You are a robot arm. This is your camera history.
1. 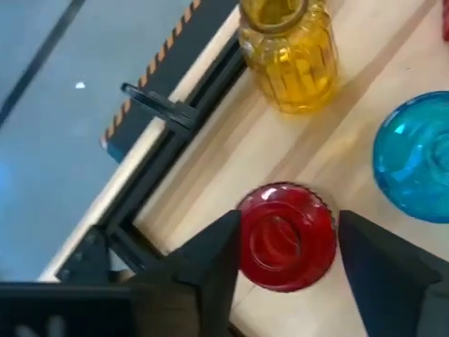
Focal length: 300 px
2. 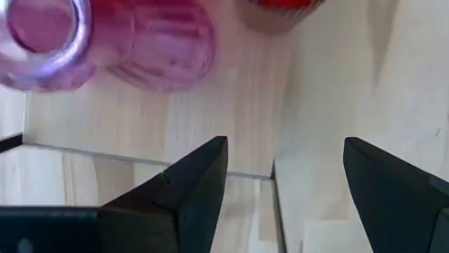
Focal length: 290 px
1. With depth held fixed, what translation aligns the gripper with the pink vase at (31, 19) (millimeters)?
left by 75, up by 48
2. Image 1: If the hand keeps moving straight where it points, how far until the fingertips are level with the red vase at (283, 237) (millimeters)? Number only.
12
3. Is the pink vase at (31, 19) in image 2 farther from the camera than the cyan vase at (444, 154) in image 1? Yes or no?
No.
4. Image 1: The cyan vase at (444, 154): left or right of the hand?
right
